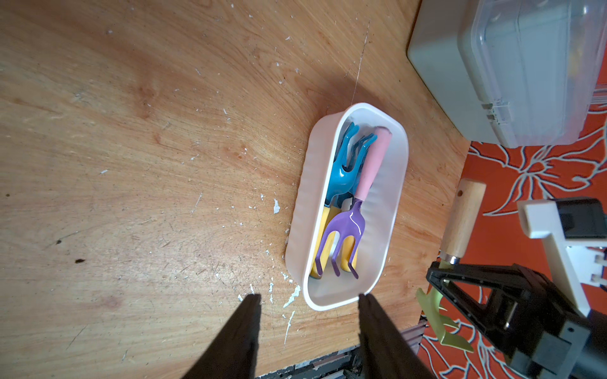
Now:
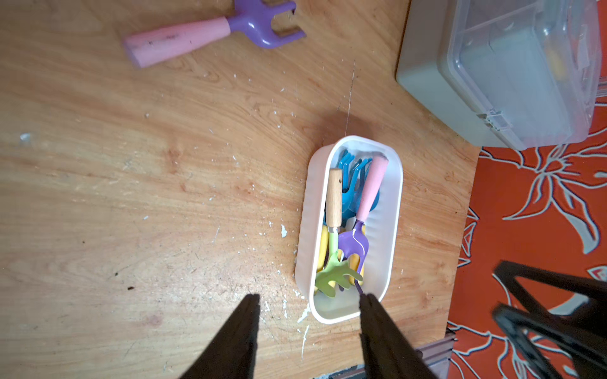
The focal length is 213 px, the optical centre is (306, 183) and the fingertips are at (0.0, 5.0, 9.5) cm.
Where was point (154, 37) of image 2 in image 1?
out of view
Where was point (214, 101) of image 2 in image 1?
[204, 34]
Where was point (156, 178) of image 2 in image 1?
[120, 121]
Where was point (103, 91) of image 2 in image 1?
out of view
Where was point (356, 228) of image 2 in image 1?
[354, 210]
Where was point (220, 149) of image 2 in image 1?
[208, 97]
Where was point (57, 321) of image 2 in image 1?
out of view
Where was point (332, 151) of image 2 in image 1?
[342, 118]
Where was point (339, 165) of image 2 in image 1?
[343, 139]
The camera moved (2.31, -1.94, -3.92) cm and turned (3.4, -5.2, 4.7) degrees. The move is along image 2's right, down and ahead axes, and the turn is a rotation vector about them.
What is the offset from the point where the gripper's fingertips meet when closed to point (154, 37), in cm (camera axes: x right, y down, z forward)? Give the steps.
In image 1: out of view, so can't triangulate
Depth ≈ 20.0 cm
Right of the camera ≈ -14.4 cm
Down from the camera ≈ -12.9 cm
From the fingertips = (right, down, depth) - fingertips = (-14.4, -12.9, 20.0) - (0.0, 5.0, 9.5) = (-14.4, -17.9, 10.5) cm
Between the fingers? no
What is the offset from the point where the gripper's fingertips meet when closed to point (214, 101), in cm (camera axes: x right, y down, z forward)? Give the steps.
In image 1: (204, 34)
Lens distortion: small
Without the rotation = (204, 34) rotated by (-3.4, 5.2, -4.7) degrees = (220, 65)
Disparity in y = 65 - 101 = -36 px
Pixels from centre = 65 - 183 = -118 px
Depth = (focal length * move down - pixels from centre * move ahead) / disparity = (213 * (-1.94) - (-118) * (-3.92)) / (-36) = (-413.22 - 462.56) / (-36) = -875.78 / (-36) = 24.3 cm
Right of the camera ≈ -10.5 cm
Down from the camera ≈ -8.7 cm
From the fingertips = (right, down, depth) - fingertips = (-10.5, -8.7, 24.3) - (0.0, 5.0, 9.5) = (-10.5, -13.7, 14.8) cm
Between the fingers? no
